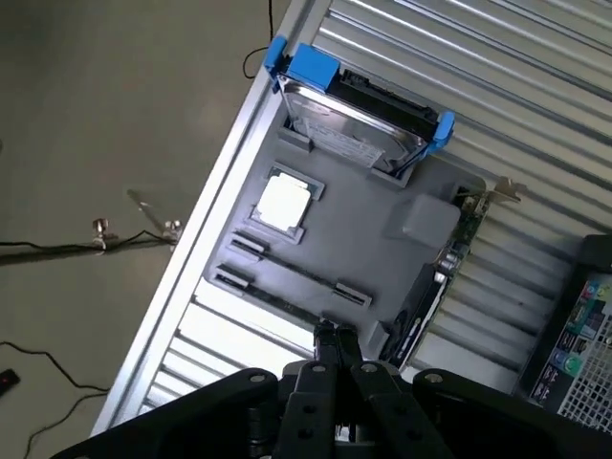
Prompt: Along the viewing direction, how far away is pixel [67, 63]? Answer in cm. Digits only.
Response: 126.6

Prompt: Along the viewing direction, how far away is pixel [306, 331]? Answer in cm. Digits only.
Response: 37.6

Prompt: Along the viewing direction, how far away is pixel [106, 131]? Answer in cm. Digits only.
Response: 125.3

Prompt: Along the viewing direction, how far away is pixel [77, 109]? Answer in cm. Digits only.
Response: 126.1

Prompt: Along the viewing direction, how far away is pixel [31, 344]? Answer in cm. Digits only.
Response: 128.0

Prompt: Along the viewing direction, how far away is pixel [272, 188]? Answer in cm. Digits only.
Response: 35.7

